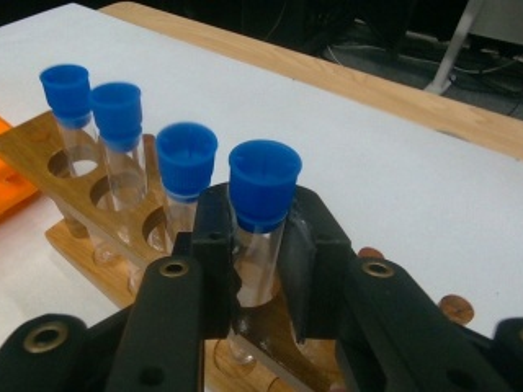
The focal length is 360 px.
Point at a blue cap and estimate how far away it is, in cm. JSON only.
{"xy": [265, 160], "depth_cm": 7.1}
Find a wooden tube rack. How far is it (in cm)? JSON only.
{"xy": [28, 147], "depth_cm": 15.9}
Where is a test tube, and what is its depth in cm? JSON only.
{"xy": [66, 77], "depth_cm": 12.6}
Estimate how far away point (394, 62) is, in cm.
172.9
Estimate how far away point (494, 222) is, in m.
0.229
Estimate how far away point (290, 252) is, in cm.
8.3
